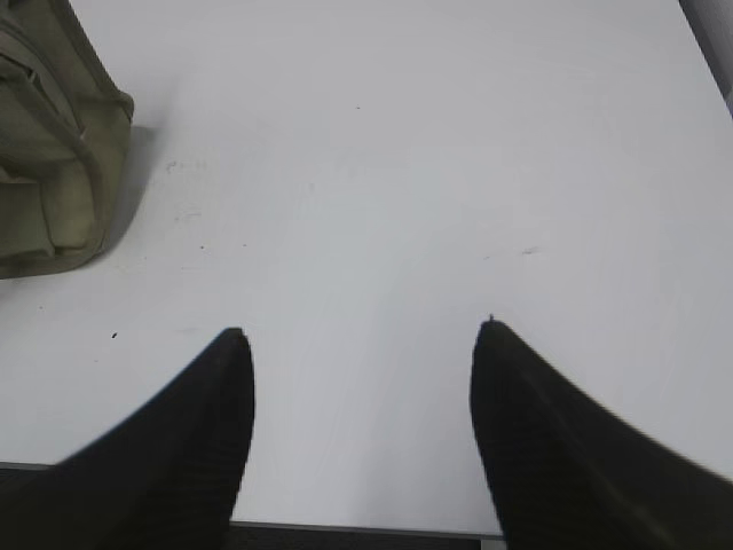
What offset, measured in the gripper's frame, separates the fingertips from the bag at <64, 114>? Answer in inches. Answer in a sentence.

Your fingertips get to the bag at <64, 114> if you move the hand 7.0 in left, 0.3 in up and 10.2 in forward.

What tool-frame translation puts the tip on the zipper at <44, 77>? Answer in inches. Answer in a sentence.

The three-part move needed to put the fingertips on the zipper at <44, 77> is 7.1 in left, 1.2 in up and 9.7 in forward.

